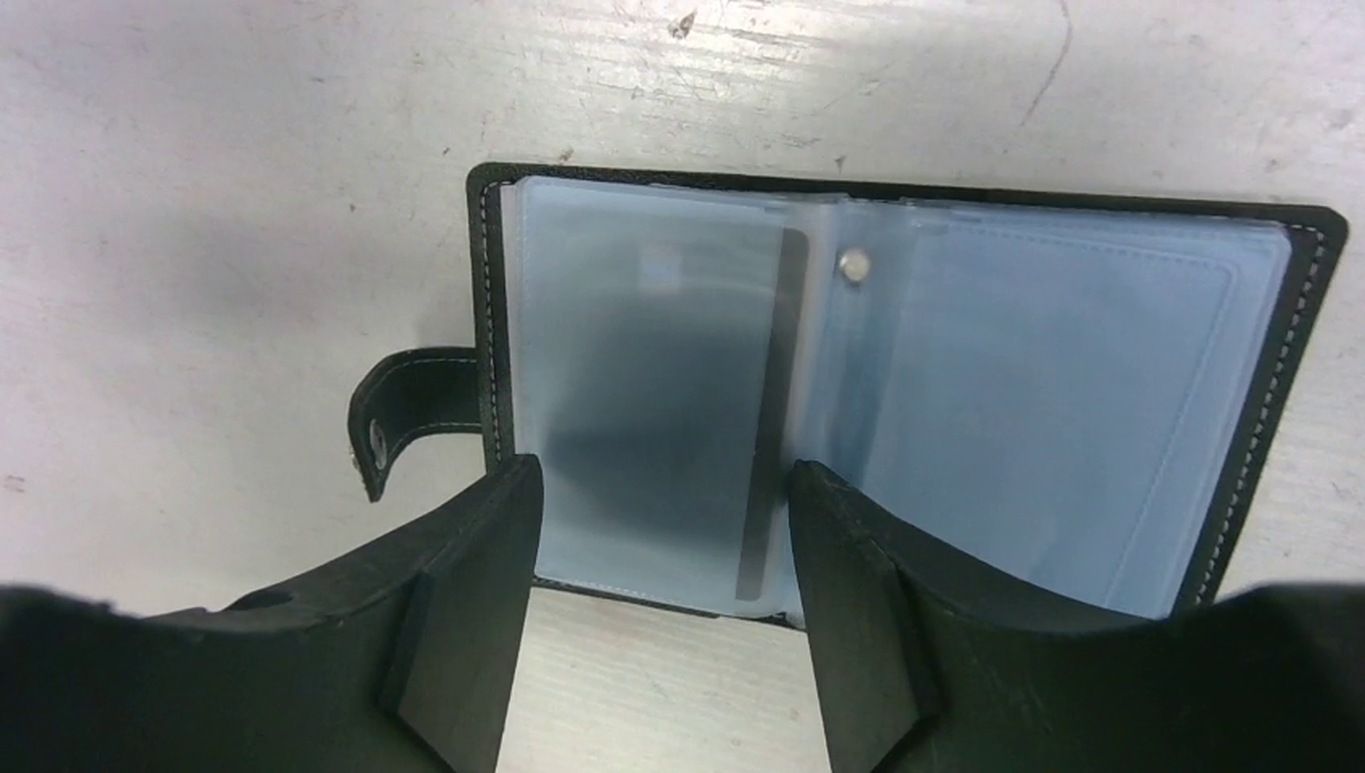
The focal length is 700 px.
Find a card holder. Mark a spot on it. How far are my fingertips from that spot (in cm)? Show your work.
Where the fingertips would meet: pixel (662, 471), depth: about 14.9 cm
Card holder: pixel (1011, 350), depth: about 13.2 cm
Ahead = object depth - fingertip depth = 13.2 - 14.9 = -1.7 cm
Right of the fingertips: about 6.7 cm
Down from the fingertips: about -2.5 cm
Total distance = sqrt(ahead^2 + right^2 + down^2) = sqrt((-1.7)^2 + 6.7^2 + (-2.5)^2) = 7.4 cm
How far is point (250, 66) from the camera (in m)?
0.149
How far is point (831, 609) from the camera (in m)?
0.110
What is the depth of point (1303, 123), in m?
0.115
